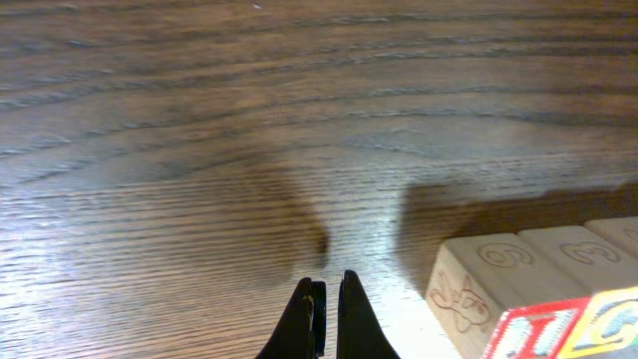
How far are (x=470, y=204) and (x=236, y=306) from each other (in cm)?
8.2

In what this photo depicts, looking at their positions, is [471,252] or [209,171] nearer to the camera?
[209,171]

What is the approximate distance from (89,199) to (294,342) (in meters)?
0.059

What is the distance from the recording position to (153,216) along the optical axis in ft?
0.272

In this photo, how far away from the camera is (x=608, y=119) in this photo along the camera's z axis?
10.1 cm

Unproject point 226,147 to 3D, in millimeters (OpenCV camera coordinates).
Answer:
(-23, -8, 79)

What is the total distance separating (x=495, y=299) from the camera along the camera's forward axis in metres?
0.086

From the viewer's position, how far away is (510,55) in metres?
0.084

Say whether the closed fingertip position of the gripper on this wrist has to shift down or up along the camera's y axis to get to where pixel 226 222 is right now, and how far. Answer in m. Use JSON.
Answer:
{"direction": "up", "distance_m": 0.022}

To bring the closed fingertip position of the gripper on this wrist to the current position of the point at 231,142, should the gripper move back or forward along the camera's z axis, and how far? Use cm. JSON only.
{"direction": "back", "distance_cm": 1.7}

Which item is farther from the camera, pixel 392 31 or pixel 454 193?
pixel 454 193

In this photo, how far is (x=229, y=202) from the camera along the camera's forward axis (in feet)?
0.281

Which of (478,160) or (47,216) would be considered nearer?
(47,216)

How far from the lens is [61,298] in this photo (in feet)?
0.288

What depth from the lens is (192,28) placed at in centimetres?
6.6

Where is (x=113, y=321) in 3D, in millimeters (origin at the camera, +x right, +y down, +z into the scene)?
(-61, 42, 95)

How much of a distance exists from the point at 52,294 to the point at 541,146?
0.148 m

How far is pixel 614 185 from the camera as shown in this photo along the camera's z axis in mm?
116

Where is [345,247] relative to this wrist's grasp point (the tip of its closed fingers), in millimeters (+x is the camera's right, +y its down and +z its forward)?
(9, -13, 6)

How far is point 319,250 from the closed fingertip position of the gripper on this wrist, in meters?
0.013

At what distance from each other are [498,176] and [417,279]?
0.147ft

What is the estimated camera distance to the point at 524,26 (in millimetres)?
81

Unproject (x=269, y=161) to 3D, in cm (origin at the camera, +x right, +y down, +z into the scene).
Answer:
(-1.3, -0.5, 8.3)

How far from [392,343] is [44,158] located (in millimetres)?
129
